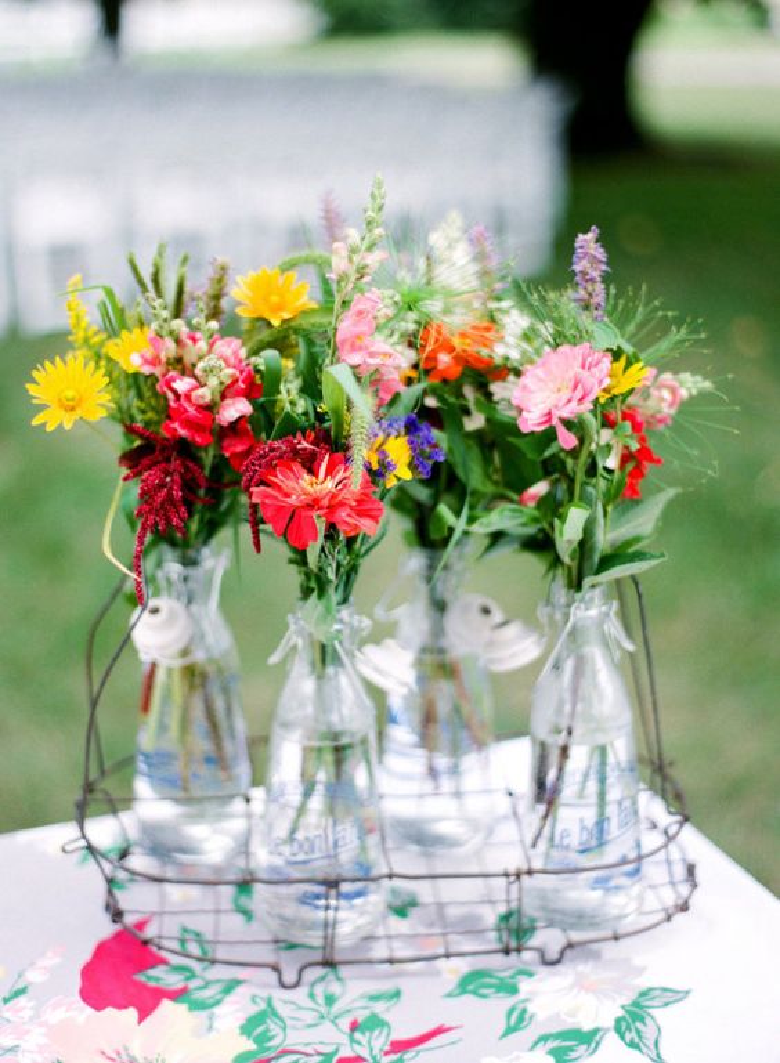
- What is the length of the red dahlia flower at x=317, y=499 at its widest or tallest, whichever is longer?
A. 4 centimetres
B. 8 centimetres
- B
- Roughly how long would you say the bouquet of wildflowers at x=177, y=513 is?
A. 83 centimetres
B. 17 centimetres
C. 38 centimetres
- C
- From end to end, how long is the clear glass bottle with flowers at x=329, y=557?
A. 47 centimetres
B. 97 centimetres
- A
- Give me the range from the camera to the pink snapdragon at x=369, y=347.
A. 385 centimetres
B. 181 centimetres
C. 264 centimetres
D. 124 centimetres
- D
- How long is the metal wire basket please?
A. 63 centimetres
B. 38 centimetres
- B
